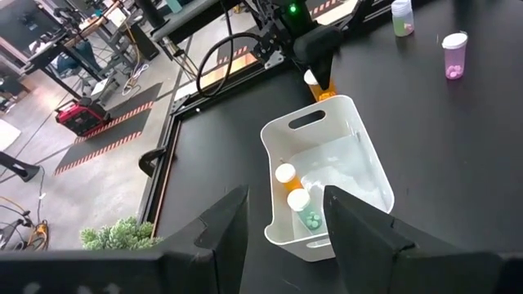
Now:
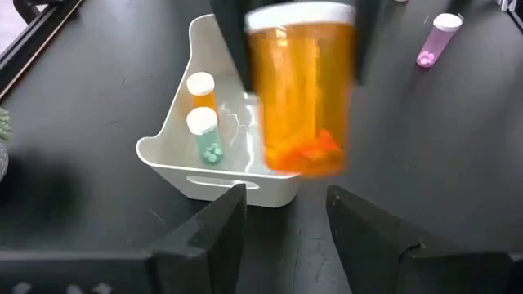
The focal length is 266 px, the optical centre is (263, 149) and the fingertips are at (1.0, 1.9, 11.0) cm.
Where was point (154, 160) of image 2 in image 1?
[280, 240]
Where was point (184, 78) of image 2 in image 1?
[272, 174]
